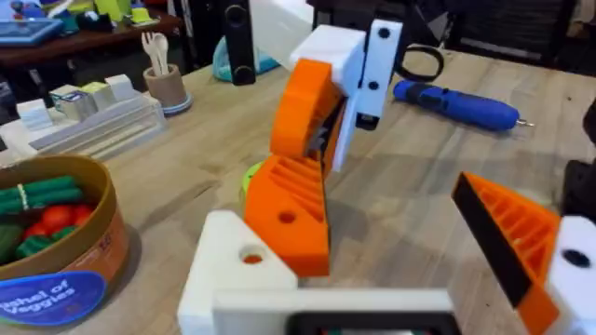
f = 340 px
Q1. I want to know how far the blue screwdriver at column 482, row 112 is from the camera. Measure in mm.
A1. 533 mm.

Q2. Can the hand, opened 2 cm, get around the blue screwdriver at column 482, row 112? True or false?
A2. False.

